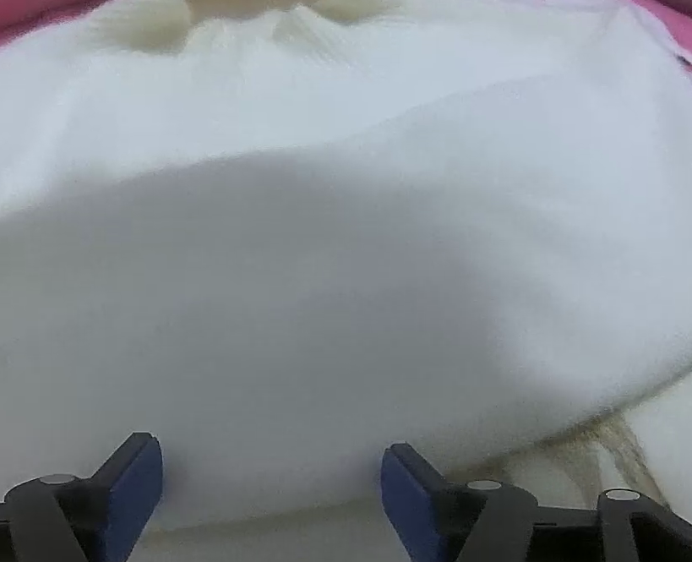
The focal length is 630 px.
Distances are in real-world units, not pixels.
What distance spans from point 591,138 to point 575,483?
0.571 feet

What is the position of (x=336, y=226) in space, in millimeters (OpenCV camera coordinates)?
(-3, -20, 228)

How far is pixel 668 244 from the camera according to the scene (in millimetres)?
251

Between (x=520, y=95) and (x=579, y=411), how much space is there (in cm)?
17.3

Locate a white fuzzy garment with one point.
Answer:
[253, 226]

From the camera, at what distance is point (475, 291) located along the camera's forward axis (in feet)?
0.714

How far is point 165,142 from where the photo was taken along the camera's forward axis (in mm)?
257

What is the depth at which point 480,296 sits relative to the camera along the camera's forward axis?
0.711 ft

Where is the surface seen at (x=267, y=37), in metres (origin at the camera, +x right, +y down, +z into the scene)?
(-0.040, -0.133, 0.325)

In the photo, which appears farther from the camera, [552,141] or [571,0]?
[571,0]

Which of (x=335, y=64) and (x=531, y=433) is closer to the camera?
(x=531, y=433)

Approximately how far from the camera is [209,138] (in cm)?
26.1

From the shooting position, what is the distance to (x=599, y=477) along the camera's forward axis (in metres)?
0.195

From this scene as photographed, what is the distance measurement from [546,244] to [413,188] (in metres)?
0.056

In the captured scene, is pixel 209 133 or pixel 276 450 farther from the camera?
pixel 209 133

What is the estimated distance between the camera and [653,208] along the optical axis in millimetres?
262

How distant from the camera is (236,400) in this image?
18.5 centimetres
